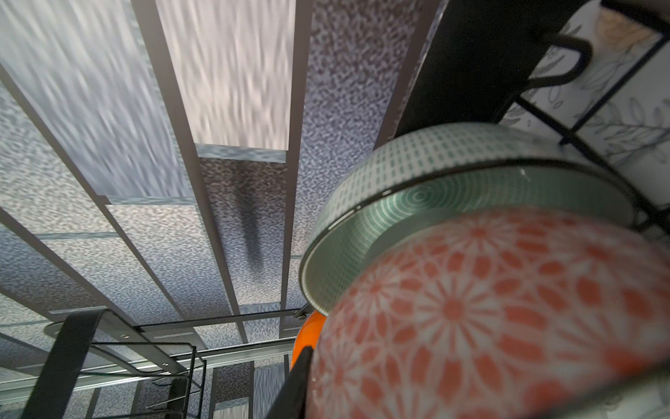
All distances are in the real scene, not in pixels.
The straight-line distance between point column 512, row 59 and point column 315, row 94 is 15 cm.
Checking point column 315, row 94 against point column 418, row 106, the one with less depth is point column 418, row 106.
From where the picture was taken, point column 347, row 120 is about 24 cm away.
